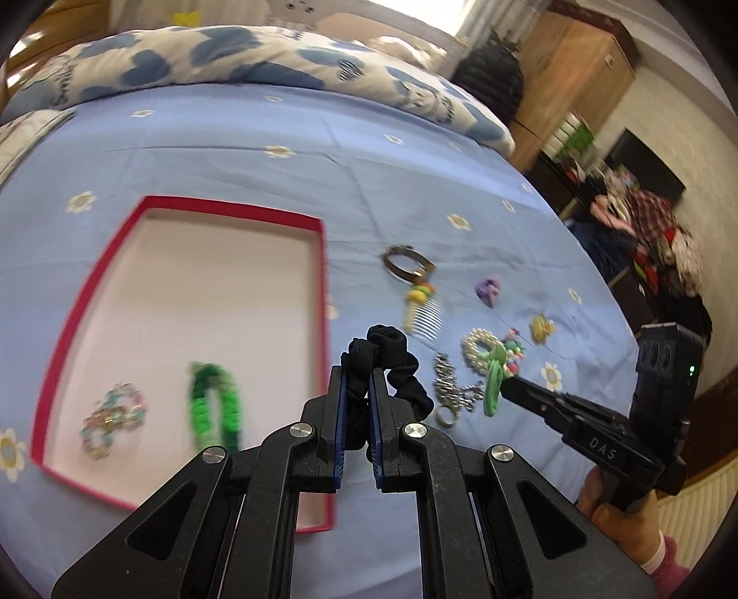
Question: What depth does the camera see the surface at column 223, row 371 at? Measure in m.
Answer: 0.185 m

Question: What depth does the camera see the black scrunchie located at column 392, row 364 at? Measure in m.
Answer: 0.135 m

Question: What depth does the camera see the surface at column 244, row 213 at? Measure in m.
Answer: 0.282 m

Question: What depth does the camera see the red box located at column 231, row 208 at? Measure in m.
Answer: 0.274 m

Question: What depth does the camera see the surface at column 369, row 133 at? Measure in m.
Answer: 0.588 m

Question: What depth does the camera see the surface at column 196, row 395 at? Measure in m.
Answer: 0.166 m

